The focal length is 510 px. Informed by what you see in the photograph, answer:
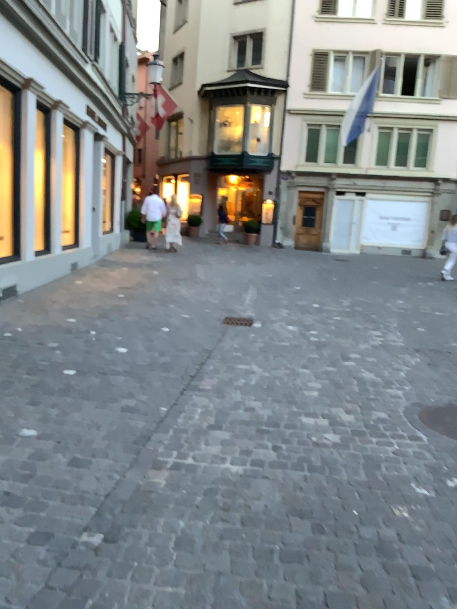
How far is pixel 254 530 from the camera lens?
2074 millimetres

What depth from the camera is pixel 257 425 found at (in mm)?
3127

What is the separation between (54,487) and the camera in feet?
7.61

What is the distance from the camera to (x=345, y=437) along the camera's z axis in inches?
118

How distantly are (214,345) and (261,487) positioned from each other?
250cm

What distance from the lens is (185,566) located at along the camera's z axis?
1.85 m

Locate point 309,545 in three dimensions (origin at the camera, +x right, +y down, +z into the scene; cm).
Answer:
(32, 97, 200)

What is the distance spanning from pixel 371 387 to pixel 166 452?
1829 mm

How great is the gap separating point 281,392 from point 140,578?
208 centimetres

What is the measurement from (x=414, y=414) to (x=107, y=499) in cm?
213

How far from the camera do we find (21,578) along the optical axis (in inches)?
68.9

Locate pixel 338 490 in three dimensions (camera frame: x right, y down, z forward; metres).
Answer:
(0.52, 0.91, 2.42)

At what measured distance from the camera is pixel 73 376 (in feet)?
12.6

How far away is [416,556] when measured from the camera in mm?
1964

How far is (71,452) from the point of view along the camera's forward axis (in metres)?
2.65

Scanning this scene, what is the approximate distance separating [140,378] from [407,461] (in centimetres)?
203

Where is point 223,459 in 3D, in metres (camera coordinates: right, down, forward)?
(-0.02, 0.85, 2.69)
